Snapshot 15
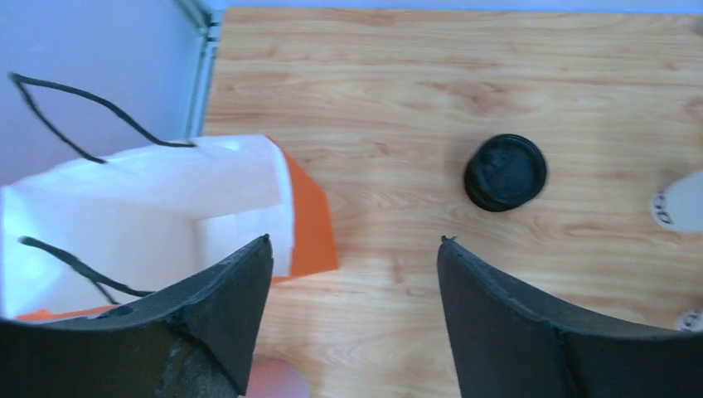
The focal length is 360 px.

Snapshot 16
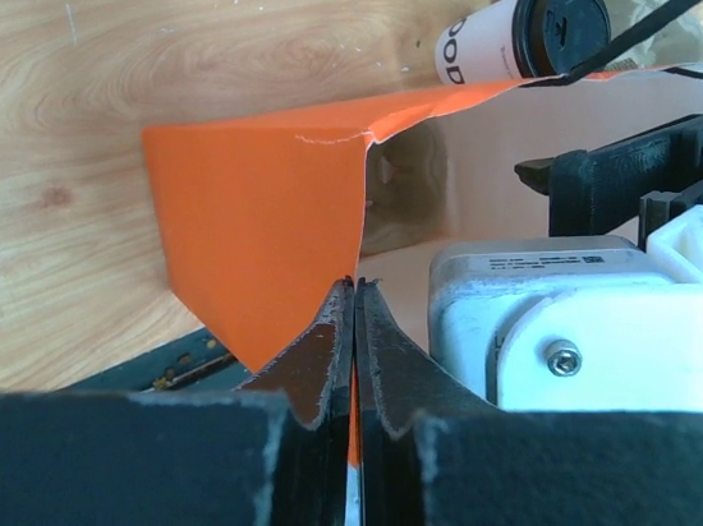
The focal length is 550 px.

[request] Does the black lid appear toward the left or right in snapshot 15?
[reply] right
